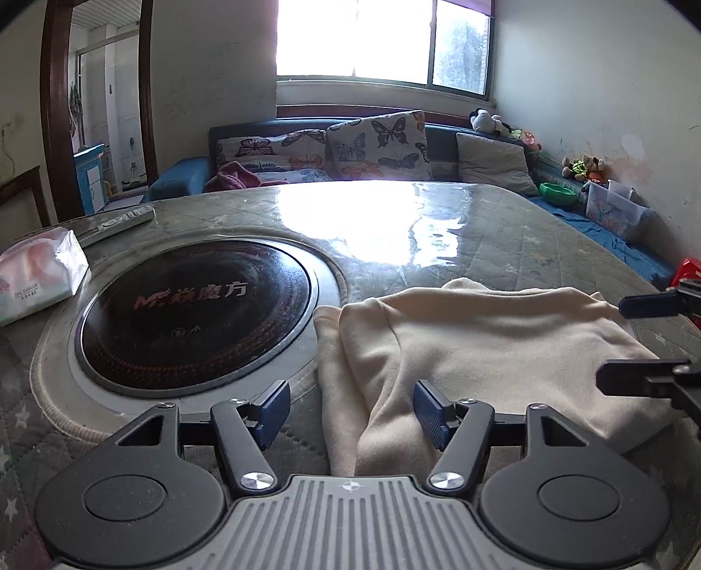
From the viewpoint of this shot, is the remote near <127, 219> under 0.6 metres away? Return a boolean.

true

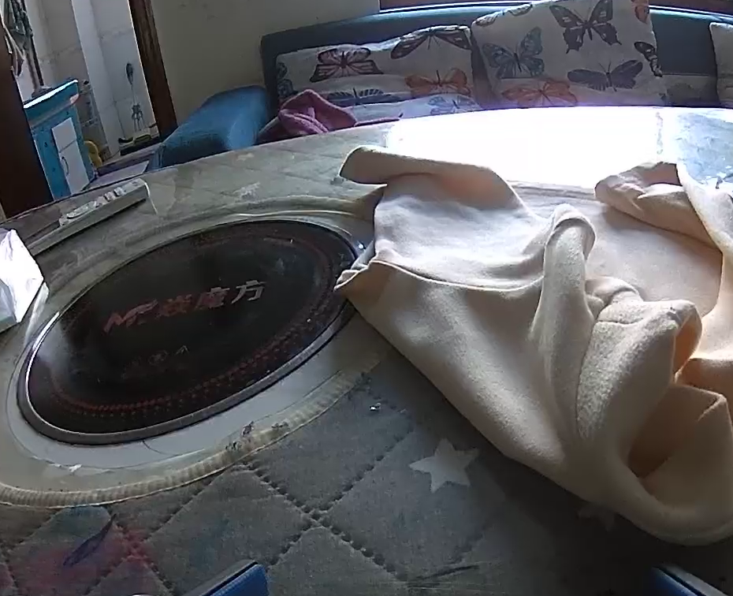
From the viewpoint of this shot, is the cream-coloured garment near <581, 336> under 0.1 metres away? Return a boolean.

false

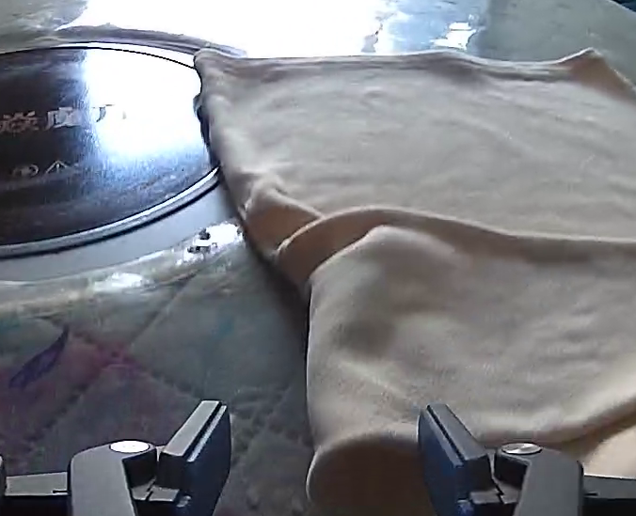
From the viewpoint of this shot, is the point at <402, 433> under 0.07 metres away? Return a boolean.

false

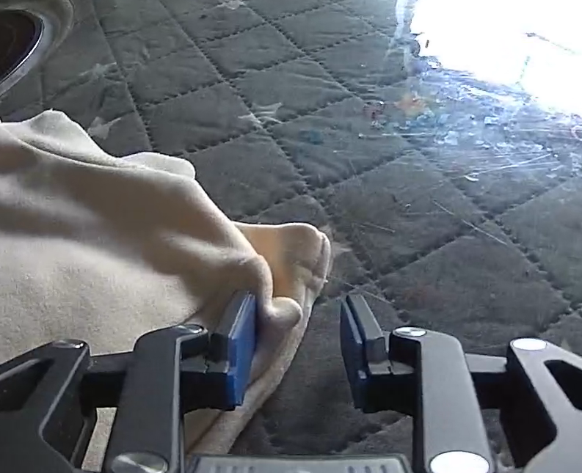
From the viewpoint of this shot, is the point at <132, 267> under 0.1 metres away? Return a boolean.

false

